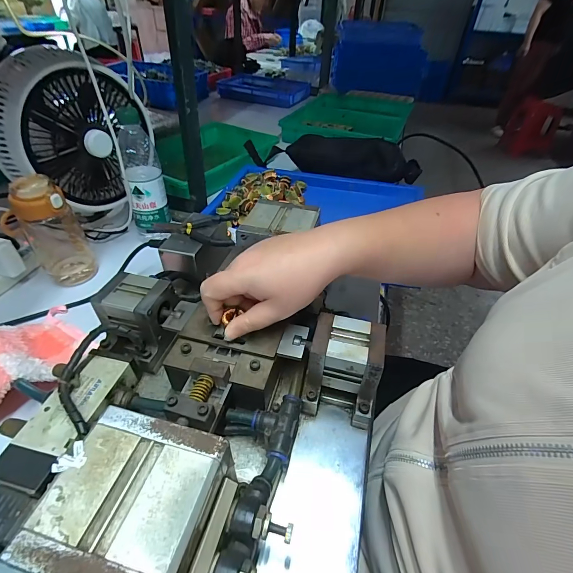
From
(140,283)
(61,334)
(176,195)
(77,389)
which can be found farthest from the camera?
(176,195)

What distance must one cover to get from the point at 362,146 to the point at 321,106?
54.0 cm

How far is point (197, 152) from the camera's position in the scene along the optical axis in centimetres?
61.2

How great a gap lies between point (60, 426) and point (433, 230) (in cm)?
39.1

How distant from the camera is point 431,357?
4.198 feet

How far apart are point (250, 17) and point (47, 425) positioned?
278.9 centimetres

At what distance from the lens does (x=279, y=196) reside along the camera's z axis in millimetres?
667

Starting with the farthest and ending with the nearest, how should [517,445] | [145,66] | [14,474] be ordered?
[145,66] → [14,474] → [517,445]

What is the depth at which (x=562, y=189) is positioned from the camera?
27.4 centimetres

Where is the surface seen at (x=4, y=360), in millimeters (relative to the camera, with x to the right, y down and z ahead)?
(-304, 80, 356)

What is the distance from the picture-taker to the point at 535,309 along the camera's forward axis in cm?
21.9

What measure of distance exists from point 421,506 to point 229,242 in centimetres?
34.0

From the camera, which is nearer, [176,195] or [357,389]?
[357,389]

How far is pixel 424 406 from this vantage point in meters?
0.323

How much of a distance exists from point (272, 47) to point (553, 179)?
8.904 ft

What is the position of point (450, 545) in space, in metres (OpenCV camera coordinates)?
(0.111, 0.176, 0.224)

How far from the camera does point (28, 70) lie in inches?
17.65

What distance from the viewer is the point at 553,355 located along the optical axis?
18.9 cm

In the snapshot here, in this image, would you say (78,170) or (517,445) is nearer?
(517,445)

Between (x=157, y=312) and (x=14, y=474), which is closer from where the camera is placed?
(x=14, y=474)

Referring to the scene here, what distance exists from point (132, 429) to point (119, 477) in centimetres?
3.0

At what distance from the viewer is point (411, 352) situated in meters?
1.288

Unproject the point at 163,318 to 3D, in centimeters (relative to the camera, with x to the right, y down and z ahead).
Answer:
(-13.3, 3.5, 35.7)
